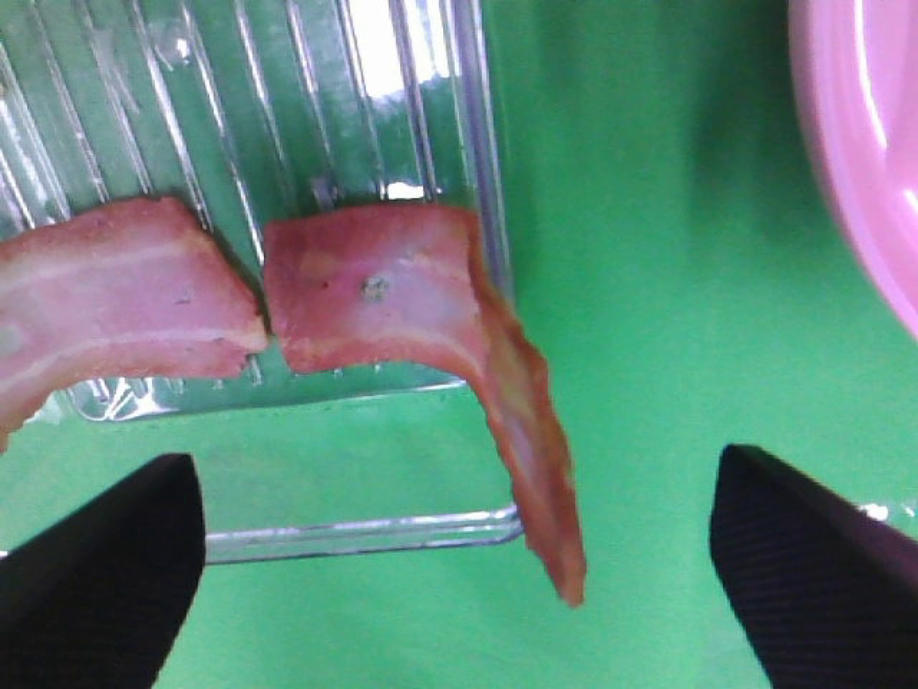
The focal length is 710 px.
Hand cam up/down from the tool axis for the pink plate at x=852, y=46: up
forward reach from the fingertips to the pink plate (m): 0.039
